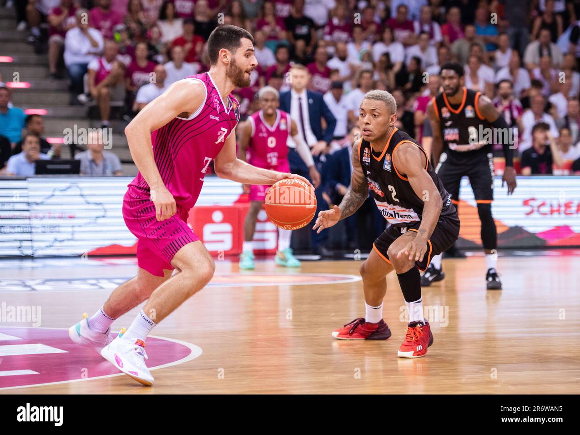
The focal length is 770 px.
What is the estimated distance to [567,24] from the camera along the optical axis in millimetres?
17424

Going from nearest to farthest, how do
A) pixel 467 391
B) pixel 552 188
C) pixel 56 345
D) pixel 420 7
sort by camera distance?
pixel 467 391
pixel 56 345
pixel 552 188
pixel 420 7

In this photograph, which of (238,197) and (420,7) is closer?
(238,197)

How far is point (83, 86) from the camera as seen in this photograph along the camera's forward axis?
1350 cm

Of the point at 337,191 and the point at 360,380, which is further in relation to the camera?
the point at 337,191

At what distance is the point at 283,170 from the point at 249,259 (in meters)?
1.28

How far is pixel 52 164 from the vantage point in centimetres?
1073

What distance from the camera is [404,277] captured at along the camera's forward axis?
5176 millimetres

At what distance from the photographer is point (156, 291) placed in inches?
168

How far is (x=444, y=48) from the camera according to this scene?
1506cm

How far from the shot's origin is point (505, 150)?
840cm

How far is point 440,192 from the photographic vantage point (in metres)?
5.32

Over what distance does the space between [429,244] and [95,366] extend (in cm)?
231

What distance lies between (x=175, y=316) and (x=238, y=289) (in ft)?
5.38

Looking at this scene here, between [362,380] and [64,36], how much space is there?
36.7 ft

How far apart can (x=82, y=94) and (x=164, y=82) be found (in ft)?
5.11

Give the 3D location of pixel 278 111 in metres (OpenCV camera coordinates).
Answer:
(-0.15, -1.42, 10.30)

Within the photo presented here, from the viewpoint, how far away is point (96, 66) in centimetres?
1308

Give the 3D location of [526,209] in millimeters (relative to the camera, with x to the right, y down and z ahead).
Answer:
(3877, -138, 12611)

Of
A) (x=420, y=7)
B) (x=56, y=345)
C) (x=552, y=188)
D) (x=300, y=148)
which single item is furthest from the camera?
(x=420, y=7)

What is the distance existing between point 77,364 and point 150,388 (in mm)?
835

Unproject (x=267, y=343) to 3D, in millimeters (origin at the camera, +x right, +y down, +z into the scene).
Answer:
(-156, 883, 5371)

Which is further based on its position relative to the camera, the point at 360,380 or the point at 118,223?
the point at 118,223
